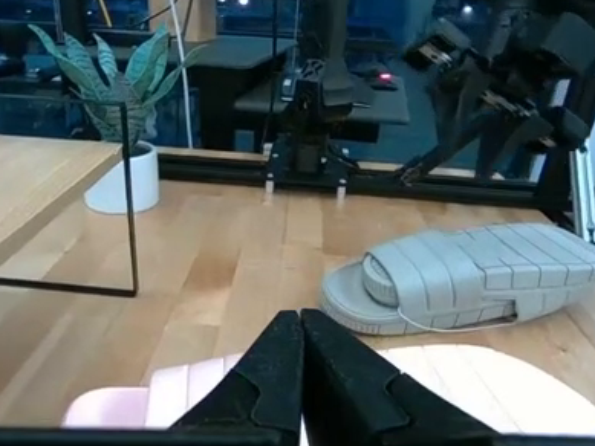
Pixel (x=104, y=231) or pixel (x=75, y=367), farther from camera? Pixel (x=104, y=231) is more distant.
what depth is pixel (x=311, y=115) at 712 mm or so.
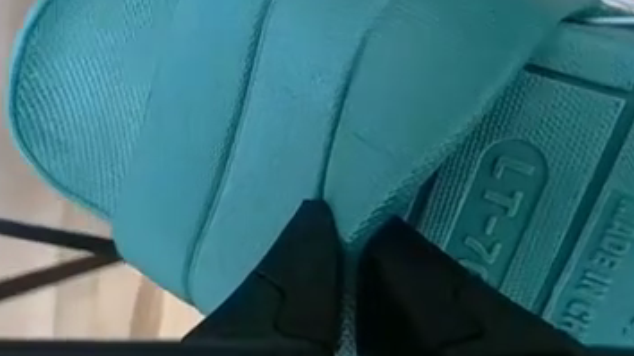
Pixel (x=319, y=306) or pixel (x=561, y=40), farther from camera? Pixel (x=561, y=40) is more distant.
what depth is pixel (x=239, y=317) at 64 mm or so.
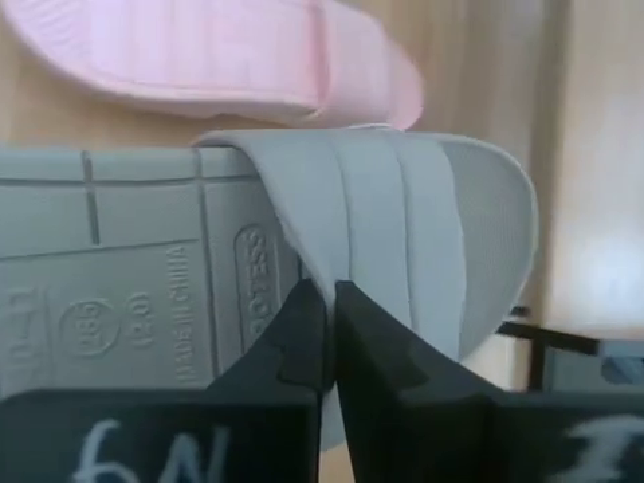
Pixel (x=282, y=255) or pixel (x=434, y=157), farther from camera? Pixel (x=434, y=157) is more distant.
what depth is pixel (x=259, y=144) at 110 mm or so.
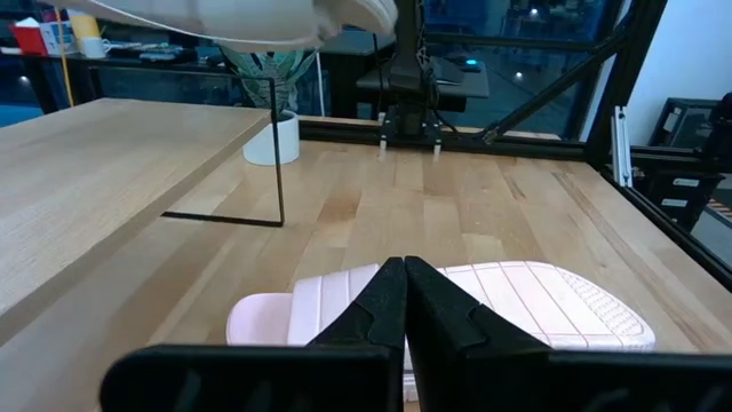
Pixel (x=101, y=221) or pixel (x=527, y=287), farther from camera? Pixel (x=527, y=287) is more distant.
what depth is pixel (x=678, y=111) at 2721 mm or so.
